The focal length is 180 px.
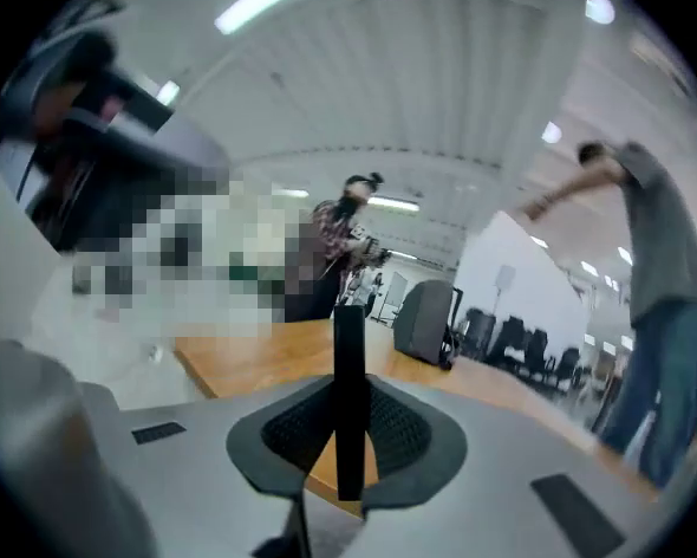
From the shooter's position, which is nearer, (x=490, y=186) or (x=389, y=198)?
(x=490, y=186)

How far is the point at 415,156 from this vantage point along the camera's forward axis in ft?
6.84

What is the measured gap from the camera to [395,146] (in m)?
2.10

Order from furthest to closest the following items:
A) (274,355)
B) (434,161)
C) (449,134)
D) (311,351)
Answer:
(434,161) > (449,134) > (311,351) > (274,355)

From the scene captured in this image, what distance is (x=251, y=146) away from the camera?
272.2cm

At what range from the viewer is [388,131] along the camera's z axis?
1.91 meters

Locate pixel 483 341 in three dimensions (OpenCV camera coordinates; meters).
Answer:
(2.488, 1.130, 2.698)

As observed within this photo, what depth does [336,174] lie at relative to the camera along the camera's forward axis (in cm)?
315.5

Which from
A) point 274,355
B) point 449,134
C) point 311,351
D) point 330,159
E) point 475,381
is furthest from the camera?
point 330,159

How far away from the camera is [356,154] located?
94.81 inches

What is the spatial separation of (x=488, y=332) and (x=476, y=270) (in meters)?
1.21

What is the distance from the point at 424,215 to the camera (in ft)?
12.09

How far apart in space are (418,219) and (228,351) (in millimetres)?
4375

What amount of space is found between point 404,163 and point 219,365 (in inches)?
110.38

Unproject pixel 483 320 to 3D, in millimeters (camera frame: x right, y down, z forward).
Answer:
(2519, 770, 2792)

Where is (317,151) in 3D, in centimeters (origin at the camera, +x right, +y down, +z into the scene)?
(-53.2, -216.3, 264.8)

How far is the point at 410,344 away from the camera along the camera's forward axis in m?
0.55

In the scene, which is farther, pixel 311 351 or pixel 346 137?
pixel 346 137

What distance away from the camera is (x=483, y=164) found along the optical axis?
69.19 inches

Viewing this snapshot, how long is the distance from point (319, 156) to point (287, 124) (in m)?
0.72

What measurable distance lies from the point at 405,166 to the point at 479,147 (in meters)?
1.00

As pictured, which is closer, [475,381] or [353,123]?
[475,381]

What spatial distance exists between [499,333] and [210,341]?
4029 mm
